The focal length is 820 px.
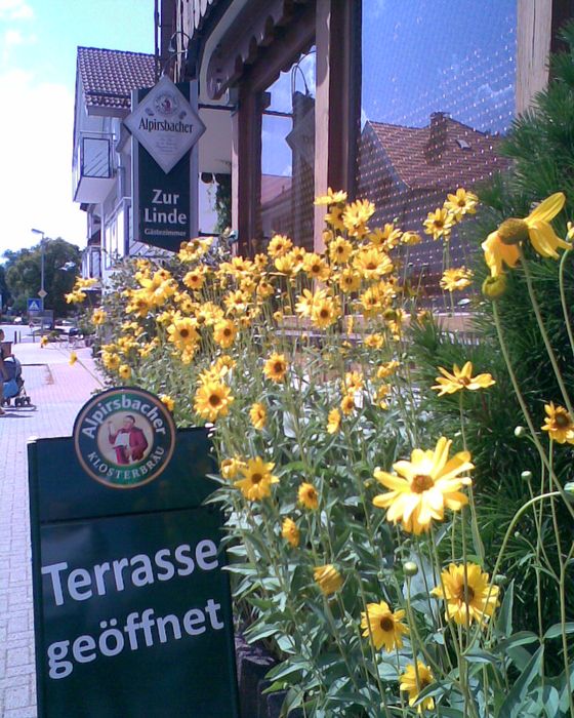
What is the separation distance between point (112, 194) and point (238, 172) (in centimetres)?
2426

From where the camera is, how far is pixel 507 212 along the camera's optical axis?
6.35 ft

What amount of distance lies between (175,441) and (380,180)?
2710mm

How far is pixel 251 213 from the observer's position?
7.04 meters

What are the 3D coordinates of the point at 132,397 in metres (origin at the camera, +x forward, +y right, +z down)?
(2.51, -0.47, 0.12)

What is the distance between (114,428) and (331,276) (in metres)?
0.99

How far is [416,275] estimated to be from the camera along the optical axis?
13.7ft

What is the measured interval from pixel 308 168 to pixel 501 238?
5123 mm

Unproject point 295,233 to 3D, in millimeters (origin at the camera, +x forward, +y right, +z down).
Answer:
(6145, 65, -939)

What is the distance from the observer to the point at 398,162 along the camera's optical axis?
4.56 meters

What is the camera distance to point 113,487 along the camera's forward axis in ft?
8.16

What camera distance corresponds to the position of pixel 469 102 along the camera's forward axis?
3824mm

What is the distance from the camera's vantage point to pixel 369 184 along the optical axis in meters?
4.96

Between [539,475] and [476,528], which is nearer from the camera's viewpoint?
[476,528]

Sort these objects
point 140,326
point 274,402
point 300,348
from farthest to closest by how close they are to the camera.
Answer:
point 140,326 > point 300,348 > point 274,402

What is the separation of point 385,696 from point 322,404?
3.86 feet

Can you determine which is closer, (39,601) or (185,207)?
(39,601)

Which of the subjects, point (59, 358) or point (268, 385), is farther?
point (59, 358)

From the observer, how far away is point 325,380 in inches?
132

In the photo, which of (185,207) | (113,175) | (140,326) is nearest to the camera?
(140,326)

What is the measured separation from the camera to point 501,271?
3.65 ft

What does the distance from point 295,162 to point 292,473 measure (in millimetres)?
4001

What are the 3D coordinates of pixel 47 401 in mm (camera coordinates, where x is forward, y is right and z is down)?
(15258, -4445, 790)
